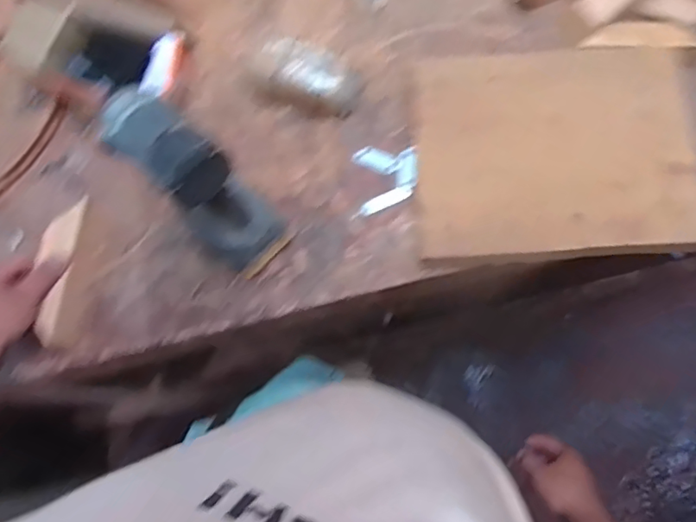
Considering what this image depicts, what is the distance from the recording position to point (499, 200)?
600 mm

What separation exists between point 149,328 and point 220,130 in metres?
0.26

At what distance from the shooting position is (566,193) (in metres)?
0.58

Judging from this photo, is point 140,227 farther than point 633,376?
No

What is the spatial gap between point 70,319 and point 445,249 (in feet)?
1.43

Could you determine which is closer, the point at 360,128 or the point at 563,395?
the point at 360,128

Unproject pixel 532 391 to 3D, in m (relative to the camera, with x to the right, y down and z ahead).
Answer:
(0.481, 0.337, 1.336)

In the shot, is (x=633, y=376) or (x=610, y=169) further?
(x=633, y=376)

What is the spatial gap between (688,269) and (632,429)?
436 millimetres

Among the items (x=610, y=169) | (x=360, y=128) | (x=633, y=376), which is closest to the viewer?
(x=610, y=169)

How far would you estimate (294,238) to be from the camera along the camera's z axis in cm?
65.2

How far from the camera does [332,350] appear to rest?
4.585 ft

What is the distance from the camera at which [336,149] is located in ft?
2.22

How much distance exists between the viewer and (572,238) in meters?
0.58

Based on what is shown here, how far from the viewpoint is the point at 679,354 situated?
128.4cm

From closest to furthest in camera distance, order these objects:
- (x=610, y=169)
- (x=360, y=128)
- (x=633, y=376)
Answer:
(x=610, y=169)
(x=360, y=128)
(x=633, y=376)

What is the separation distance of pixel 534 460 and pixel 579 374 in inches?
30.78

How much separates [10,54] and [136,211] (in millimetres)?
235

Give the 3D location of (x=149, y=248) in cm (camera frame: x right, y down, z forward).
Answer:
(-23.0, -1.5, 67.3)

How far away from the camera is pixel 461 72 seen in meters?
0.63

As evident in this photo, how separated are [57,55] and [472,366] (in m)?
1.09

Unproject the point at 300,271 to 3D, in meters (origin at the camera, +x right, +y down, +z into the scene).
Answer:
(-0.052, 0.012, 0.642)

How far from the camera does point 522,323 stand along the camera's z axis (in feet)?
4.26
